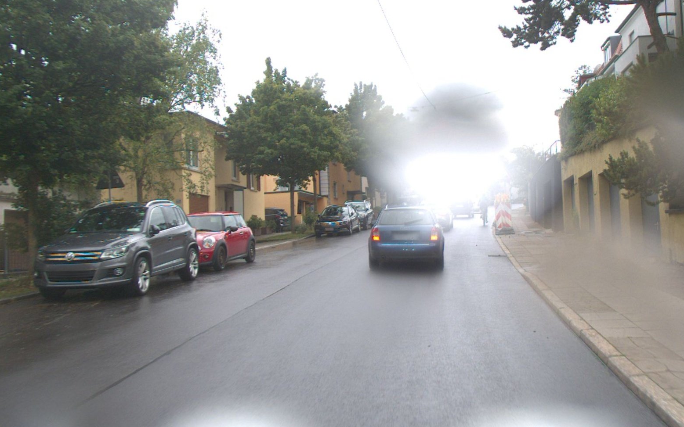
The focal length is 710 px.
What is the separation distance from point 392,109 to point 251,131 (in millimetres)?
31464

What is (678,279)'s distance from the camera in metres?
10.9

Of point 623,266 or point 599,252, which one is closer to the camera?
point 623,266

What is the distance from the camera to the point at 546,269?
1375cm

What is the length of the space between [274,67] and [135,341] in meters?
32.2

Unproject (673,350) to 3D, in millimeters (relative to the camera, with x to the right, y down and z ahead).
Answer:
(3105, 1225, 6515)

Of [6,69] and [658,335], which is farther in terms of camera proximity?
[6,69]

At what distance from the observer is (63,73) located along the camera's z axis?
524 inches

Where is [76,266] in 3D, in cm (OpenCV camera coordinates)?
(-444, 85, 1214)

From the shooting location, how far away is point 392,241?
49.5 ft

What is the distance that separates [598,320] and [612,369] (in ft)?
5.17

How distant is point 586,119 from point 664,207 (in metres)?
10.8

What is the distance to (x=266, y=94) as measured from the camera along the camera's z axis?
36.1 meters

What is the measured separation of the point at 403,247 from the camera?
1503 cm

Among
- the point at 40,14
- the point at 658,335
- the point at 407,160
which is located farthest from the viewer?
the point at 407,160

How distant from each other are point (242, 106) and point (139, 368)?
102 feet

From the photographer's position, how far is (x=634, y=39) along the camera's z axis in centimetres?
3390

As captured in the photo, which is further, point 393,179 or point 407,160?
point 393,179

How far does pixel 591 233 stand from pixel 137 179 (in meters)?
20.0

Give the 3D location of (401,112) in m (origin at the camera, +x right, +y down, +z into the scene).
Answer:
(5.60, -9.02, 66.10)

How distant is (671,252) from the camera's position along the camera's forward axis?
14.3 m

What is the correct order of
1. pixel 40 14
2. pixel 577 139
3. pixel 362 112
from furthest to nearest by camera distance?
pixel 362 112, pixel 577 139, pixel 40 14

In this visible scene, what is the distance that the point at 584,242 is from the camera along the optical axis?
68.5 feet
